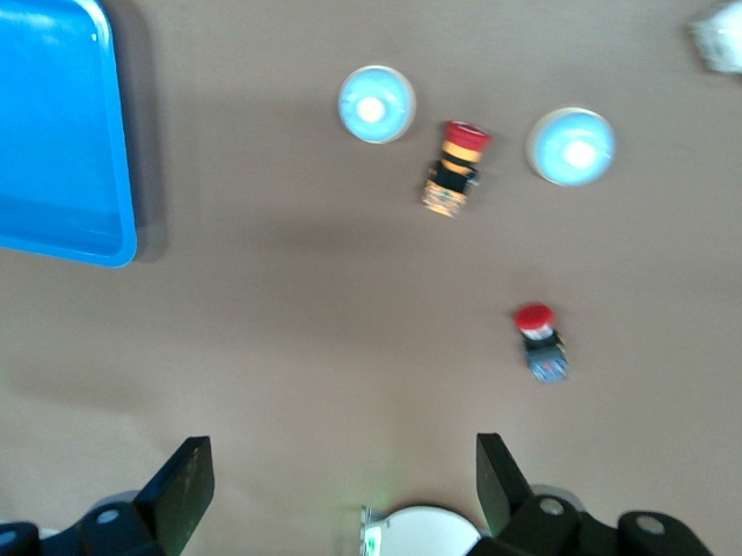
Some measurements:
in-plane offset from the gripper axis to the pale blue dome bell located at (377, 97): 16 mm right, 181 mm up
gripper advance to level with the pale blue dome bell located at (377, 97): 215 mm
